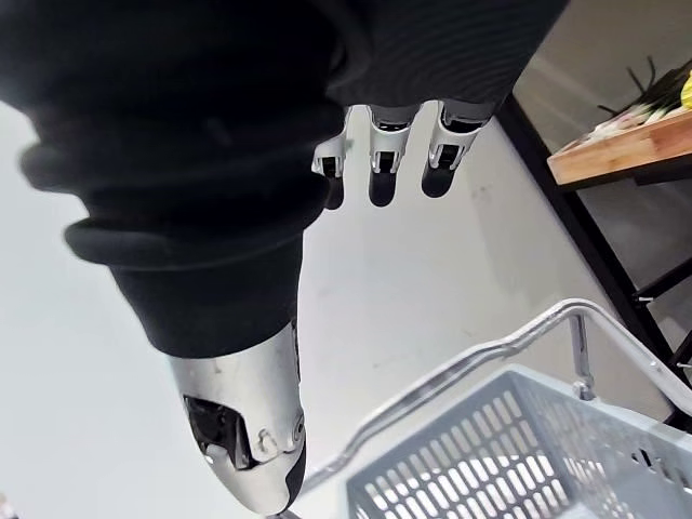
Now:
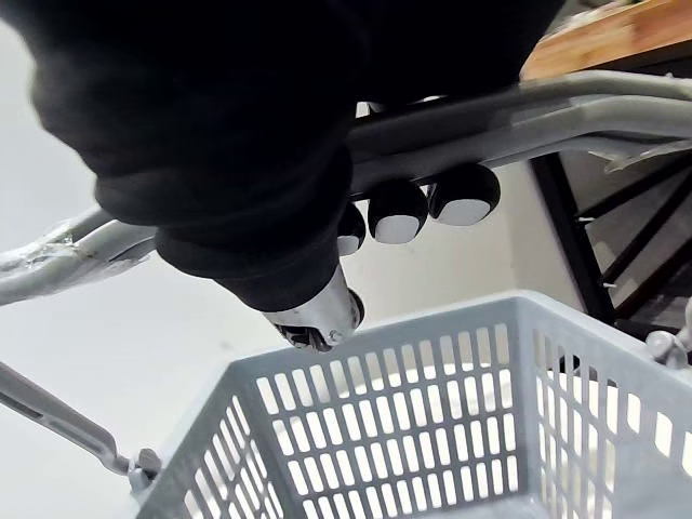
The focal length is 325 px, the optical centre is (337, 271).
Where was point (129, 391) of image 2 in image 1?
hidden
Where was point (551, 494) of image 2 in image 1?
out of view
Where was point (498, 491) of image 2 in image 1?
out of view
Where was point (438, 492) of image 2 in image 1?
out of view
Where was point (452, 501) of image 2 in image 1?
out of view
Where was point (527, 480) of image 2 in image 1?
out of view
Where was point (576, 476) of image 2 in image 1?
out of view
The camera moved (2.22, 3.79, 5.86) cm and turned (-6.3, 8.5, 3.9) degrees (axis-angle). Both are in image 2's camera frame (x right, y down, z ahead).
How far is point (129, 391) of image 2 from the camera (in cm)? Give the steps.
In image 1: hidden, so can't triangulate
Estimated depth ≈ 55.0 cm
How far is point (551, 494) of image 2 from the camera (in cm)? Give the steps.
In image 1: out of view, so can't triangulate
Estimated depth ≈ 27.9 cm
